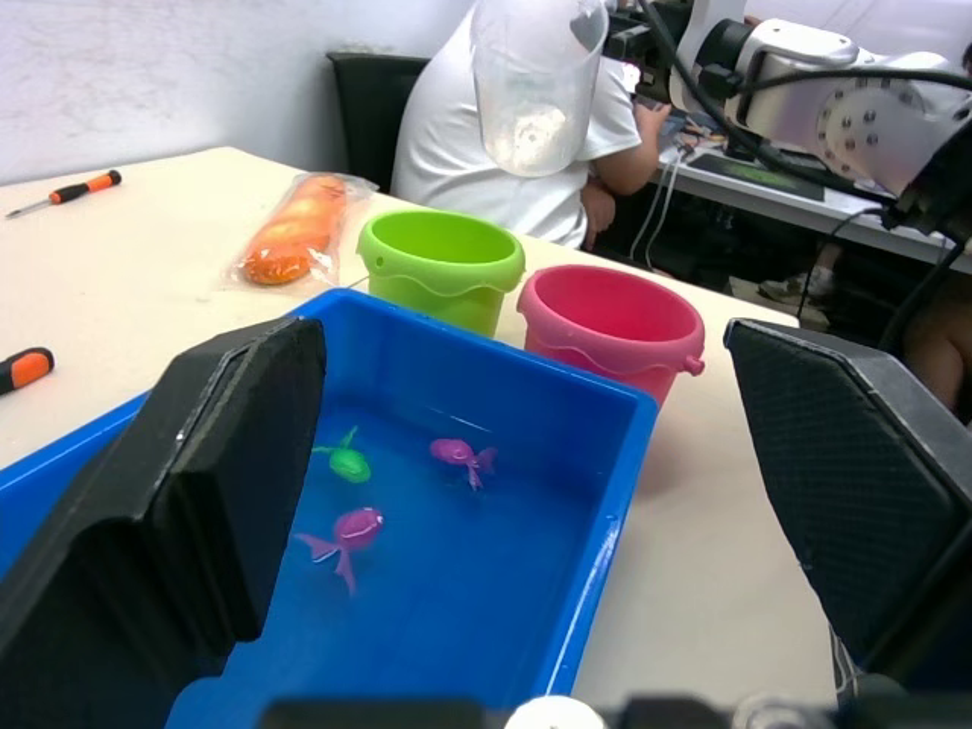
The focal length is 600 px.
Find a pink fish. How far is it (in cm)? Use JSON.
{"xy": [450, 451], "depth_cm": 33.2}
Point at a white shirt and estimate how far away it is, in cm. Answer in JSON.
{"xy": [444, 166], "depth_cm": 95.3}
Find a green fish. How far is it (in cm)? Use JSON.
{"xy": [350, 463], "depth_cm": 30.8}
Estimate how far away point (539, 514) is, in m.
0.313
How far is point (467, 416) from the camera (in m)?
0.338
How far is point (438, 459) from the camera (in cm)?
33.6
